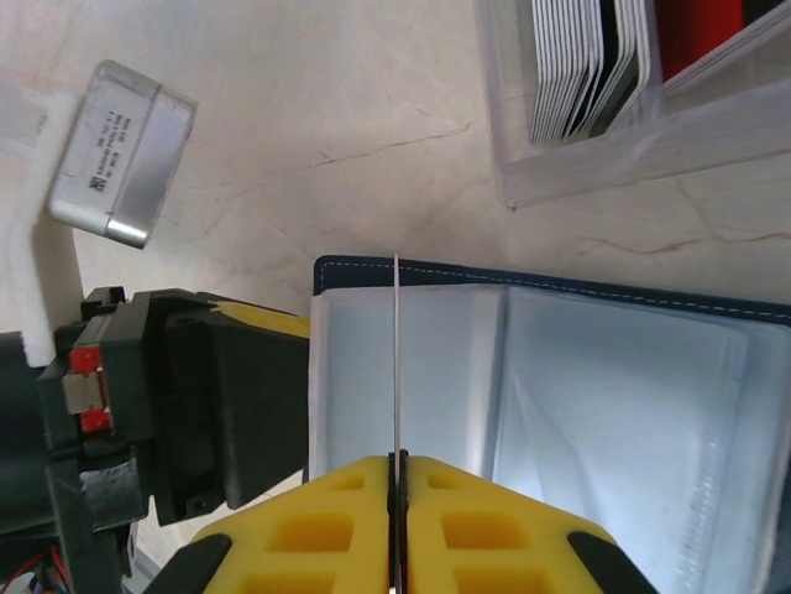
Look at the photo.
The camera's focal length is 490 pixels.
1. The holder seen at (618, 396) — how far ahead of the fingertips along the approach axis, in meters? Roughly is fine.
0.05
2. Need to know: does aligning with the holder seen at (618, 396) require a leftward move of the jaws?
nope
